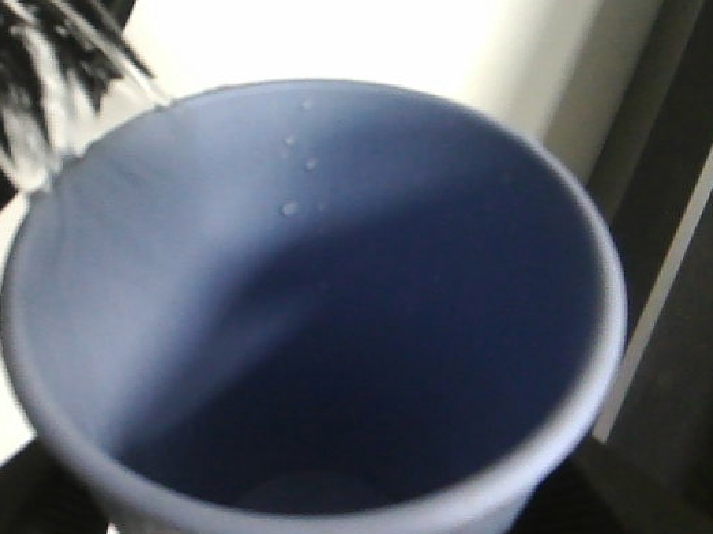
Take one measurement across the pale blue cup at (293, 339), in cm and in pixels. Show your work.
True size ≈ 8.8 cm
Endpoints: (2, 339), (623, 339)
Apparent size = 623 − 2 = 621 px
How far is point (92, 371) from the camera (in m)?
0.111
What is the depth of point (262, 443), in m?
0.175
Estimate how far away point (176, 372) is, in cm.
14.3
